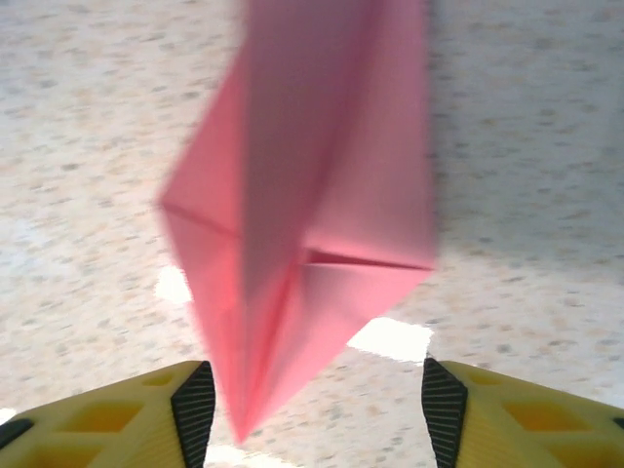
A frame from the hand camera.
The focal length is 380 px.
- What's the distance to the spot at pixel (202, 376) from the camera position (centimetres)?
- 8.6cm
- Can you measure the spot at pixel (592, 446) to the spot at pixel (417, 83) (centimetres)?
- 11.7cm
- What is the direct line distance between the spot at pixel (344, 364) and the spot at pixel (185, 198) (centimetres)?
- 9.9cm
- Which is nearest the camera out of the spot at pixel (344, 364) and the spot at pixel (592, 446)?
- the spot at pixel (592, 446)
